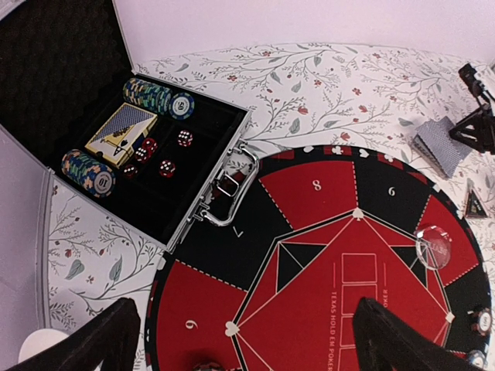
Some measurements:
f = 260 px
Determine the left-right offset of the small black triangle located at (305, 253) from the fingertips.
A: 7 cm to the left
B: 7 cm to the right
B
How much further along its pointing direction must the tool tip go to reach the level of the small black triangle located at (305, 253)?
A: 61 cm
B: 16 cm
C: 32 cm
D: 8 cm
B
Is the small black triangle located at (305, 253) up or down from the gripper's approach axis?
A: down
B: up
A
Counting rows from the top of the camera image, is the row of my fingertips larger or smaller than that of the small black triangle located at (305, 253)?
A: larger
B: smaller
A
